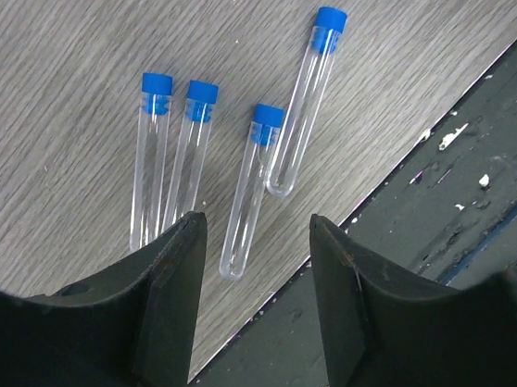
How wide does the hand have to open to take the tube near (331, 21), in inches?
0.5 in.
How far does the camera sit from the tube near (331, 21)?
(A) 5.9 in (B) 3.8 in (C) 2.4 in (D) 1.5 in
A
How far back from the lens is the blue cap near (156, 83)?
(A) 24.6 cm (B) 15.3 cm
B
